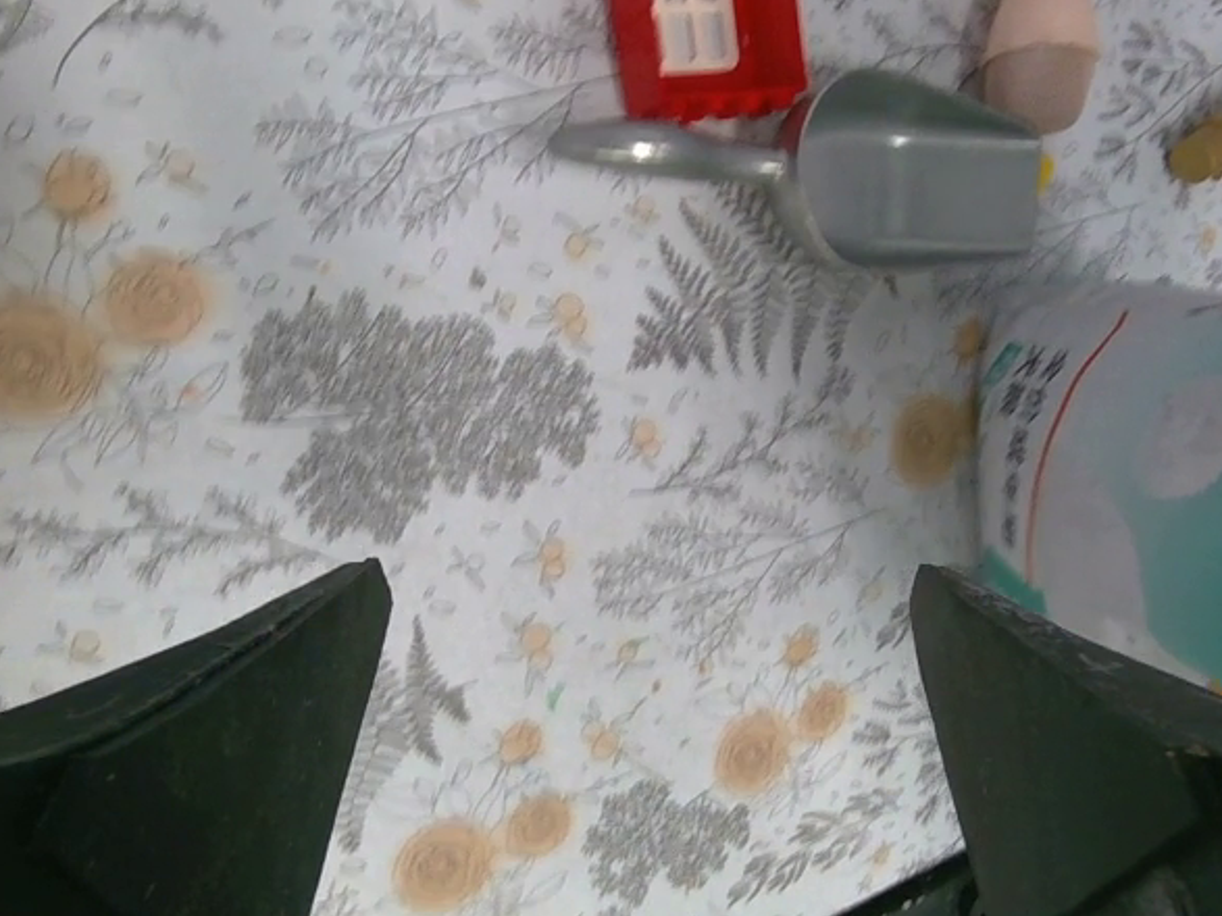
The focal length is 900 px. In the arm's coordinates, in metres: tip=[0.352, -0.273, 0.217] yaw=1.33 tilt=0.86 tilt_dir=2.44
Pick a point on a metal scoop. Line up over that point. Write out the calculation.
Metal scoop: at (896, 175)
Spot straight below the gripper: (395, 461)
Gap right in the picture ~ 0.222 m
Gap up in the picture ~ 0.119 m
Picture right, in the arm's axes = (cos(yaw), sin(yaw)) = (cos(1.33), sin(1.33)) = (0.238, 0.971)
Picture up, in the arm's axes = (-sin(yaw), cos(yaw)) = (-0.971, 0.238)
Move = gap right * picture right + gap up * picture up = 0.222 * (0.238, 0.971) + 0.119 * (-0.971, 0.238) = (-0.063, 0.244) m
Goal = tip + move = (0.352, -0.273) + (-0.063, 0.244) = (0.289, -0.029) m
Distance to move = sqrt((-0.063)**2 + 0.244**2) = 0.252 m
Lined up to begin with (within 0.02 m)? 0.252 >= 0.02, so no
